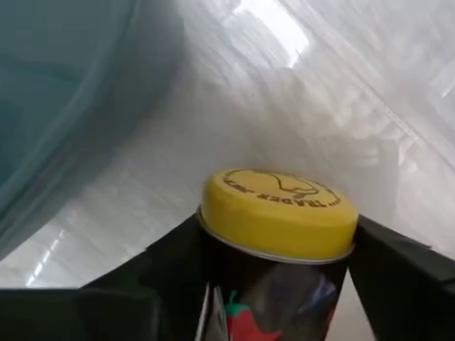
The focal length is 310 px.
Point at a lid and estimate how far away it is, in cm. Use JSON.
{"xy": [277, 213], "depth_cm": 7.8}
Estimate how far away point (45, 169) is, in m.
0.121
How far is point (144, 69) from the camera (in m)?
0.112
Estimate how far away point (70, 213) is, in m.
0.130
